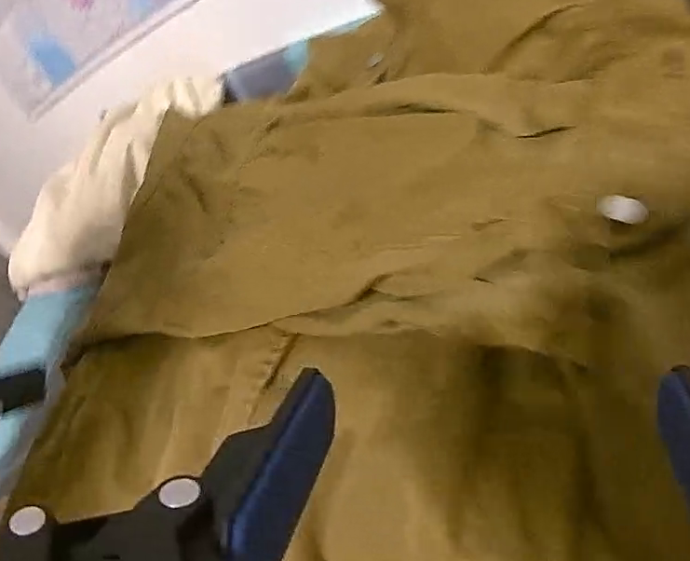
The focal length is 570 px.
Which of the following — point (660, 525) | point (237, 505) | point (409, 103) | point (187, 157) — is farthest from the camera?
point (187, 157)

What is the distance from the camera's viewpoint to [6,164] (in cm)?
106.0

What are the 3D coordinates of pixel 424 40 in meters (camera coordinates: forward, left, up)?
(0.363, -0.049, 0.162)

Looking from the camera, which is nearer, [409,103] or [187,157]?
[409,103]

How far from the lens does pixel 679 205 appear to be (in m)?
0.208

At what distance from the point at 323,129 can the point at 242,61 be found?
27.1 centimetres

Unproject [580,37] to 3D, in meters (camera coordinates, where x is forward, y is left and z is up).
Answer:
(0.269, -0.122, 0.131)

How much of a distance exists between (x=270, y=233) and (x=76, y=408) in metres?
0.206

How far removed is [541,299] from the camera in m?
0.241

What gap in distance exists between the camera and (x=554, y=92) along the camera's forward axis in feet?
0.888

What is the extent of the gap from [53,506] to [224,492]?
352 mm

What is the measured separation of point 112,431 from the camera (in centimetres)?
35.4

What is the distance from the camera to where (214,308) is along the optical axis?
0.367 m

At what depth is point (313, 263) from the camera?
1.081 ft

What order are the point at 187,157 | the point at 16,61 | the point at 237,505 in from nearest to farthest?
the point at 237,505 < the point at 187,157 < the point at 16,61

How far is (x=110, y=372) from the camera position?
0.404 metres

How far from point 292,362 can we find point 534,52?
21.5 cm

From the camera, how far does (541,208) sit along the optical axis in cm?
24.4

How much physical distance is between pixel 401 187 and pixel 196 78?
1.398 ft

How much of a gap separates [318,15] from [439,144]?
283 millimetres

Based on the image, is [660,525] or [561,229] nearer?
[660,525]

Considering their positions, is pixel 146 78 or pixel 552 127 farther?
pixel 146 78

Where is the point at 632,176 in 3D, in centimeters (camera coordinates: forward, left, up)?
(21.3, -11.8, 4.3)
